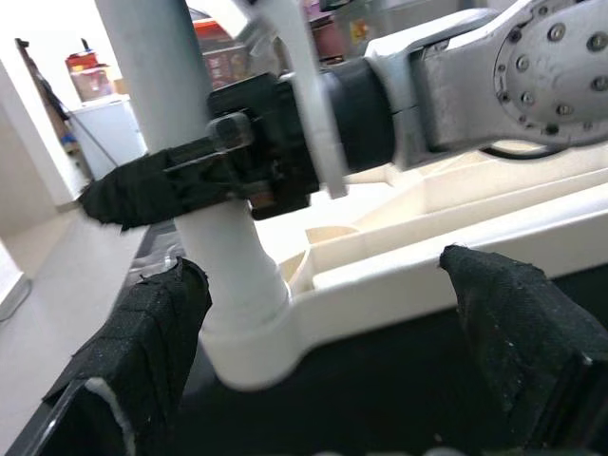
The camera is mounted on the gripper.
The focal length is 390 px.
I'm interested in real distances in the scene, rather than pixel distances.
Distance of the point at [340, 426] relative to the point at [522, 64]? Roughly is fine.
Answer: 209 mm.
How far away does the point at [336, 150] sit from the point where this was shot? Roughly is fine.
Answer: 150 mm.
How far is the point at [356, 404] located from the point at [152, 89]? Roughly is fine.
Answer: 206 mm.
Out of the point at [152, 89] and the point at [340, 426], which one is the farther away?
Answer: The point at [340, 426].
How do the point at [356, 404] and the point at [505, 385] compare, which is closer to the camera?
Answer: The point at [505, 385].
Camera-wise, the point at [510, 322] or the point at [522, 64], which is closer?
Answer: The point at [510, 322].
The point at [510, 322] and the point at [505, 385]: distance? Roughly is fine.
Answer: 13 mm.
